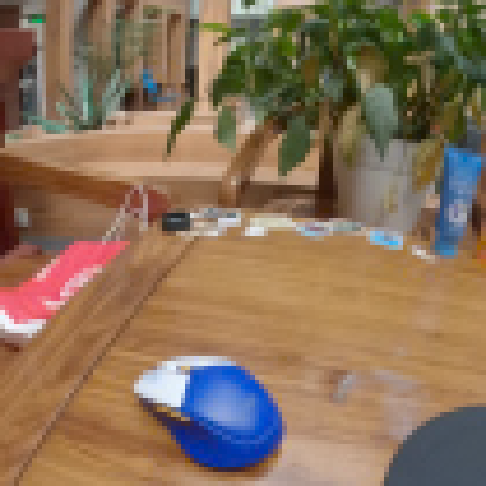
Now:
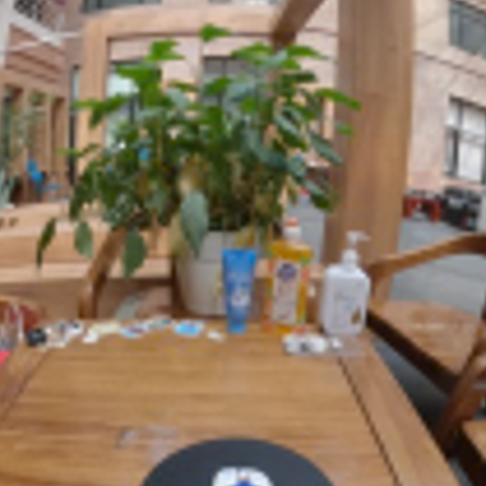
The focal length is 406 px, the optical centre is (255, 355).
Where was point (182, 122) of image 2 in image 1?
[357, 14]
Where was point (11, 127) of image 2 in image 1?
[124, 36]
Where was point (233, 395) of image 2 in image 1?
[474, 340]
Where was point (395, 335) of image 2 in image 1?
out of view
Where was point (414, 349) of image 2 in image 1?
out of view
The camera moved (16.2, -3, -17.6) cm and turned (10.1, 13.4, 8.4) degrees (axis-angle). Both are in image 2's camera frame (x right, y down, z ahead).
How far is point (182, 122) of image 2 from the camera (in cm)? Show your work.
Same point in image 1: (357, 14)
Lens distortion: too large to triangulate
Depth ≈ 98.3 cm
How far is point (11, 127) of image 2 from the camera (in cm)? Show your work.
Same point in image 1: (124, 36)
Lens distortion: too large to triangulate
Depth ≈ 476.5 cm
